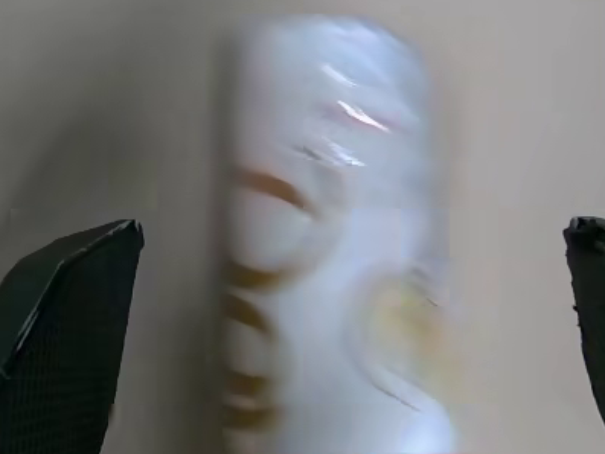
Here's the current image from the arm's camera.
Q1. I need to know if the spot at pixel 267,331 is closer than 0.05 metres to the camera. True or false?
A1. False

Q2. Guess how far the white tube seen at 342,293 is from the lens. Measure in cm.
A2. Somewhere near 14.1 centimetres.

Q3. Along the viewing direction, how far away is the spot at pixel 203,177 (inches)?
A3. Somewhere near 5.4 inches.

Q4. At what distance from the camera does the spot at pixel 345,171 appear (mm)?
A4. 150 millimetres or so.

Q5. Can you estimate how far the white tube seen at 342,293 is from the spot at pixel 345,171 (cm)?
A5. Estimated: 3.1 centimetres.

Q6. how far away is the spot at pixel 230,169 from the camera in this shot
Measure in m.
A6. It's roughly 0.141 metres from the lens.

